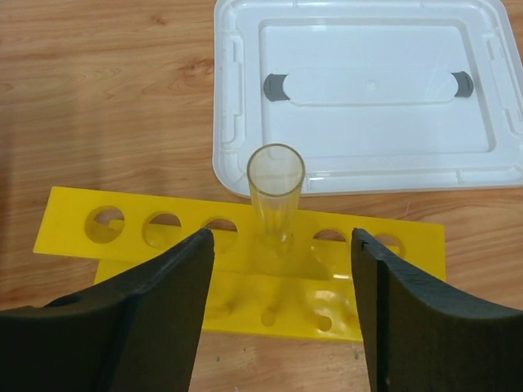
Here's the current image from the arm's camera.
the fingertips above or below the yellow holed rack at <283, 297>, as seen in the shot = above
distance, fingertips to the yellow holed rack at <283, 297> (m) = 0.127
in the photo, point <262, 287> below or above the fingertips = below
